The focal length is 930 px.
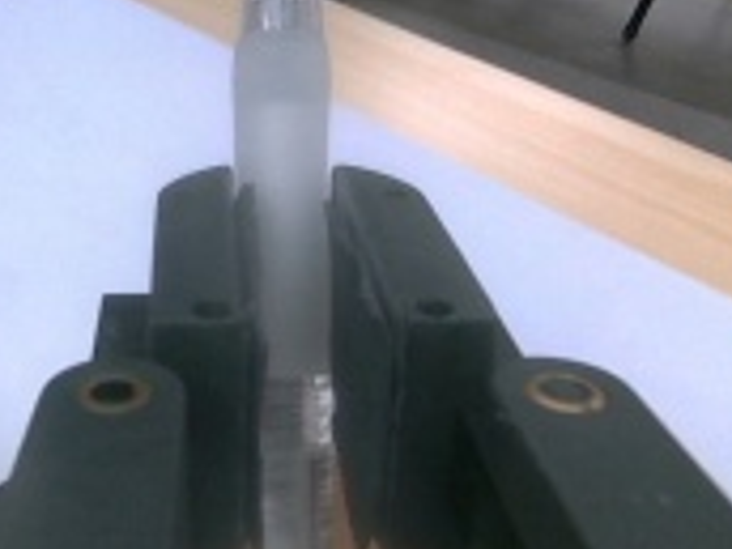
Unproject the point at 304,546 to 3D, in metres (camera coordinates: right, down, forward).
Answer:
(-0.006, 0.026, 0.092)

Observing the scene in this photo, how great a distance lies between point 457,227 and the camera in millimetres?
342

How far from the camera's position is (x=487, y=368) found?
0.079 meters

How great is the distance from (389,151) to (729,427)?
15.5 centimetres

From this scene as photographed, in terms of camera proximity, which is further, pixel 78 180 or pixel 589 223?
pixel 589 223

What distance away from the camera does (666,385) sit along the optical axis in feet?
0.970

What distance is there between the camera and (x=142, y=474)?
0.061 meters

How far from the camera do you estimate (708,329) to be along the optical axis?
313 mm

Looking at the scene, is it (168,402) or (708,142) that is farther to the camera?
(708,142)

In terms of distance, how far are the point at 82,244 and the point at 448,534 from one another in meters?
0.265

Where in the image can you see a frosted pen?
(278,210)

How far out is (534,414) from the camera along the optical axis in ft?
0.235

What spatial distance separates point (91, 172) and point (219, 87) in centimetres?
7.7

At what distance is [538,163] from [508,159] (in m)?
0.012

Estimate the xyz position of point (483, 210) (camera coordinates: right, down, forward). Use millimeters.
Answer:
(41, -24, 349)

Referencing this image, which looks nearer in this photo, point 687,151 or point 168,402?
point 168,402

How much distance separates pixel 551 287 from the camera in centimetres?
32.2

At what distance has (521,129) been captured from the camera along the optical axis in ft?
1.395
